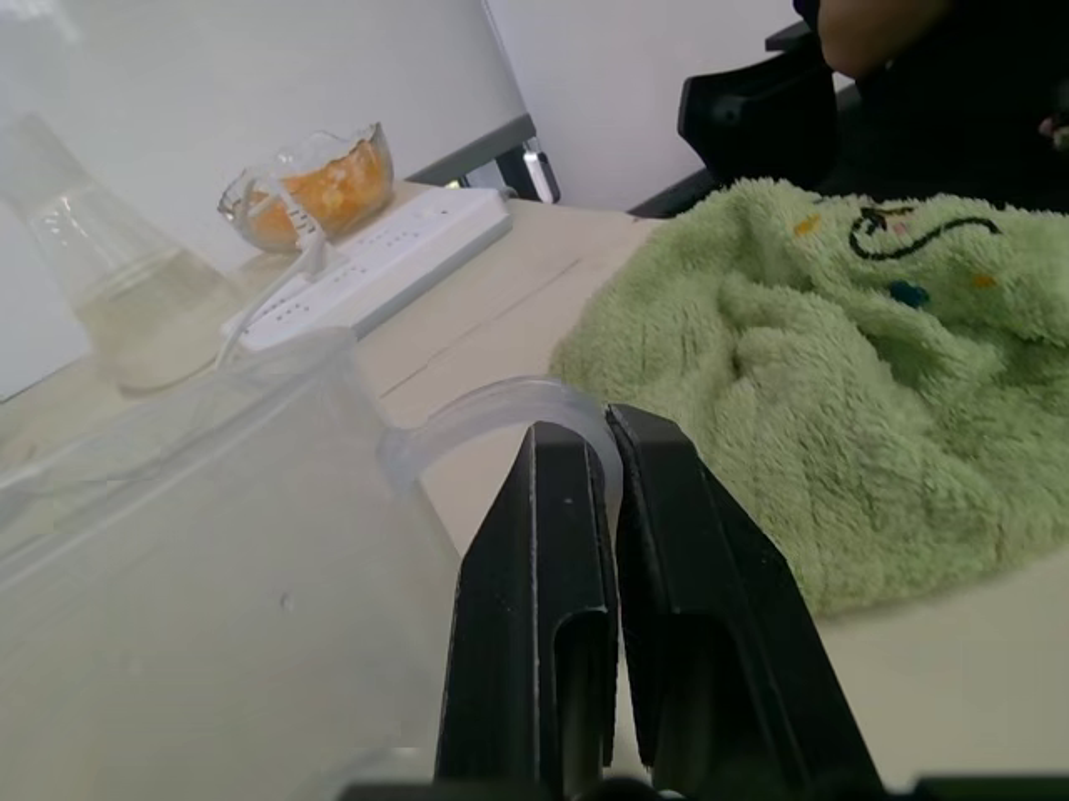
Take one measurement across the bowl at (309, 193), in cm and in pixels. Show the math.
True size ≈ 14.4 cm
Edge pixels: (238, 229), (390, 153)
Apparent size = √((390 − 238)² + (229 − 153)²) = 170 px
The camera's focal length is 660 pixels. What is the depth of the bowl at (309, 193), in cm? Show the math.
Depth = focal length × true size / apparent size = 660 × 14.4 / 170 = 55.9 cm
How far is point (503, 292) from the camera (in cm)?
37.3
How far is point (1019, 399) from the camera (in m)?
0.157
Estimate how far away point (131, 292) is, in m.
0.448
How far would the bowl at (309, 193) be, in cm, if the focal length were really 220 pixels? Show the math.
Depth = focal length × true size / apparent size = 220 × 14.4 / 170 = 18.6 cm
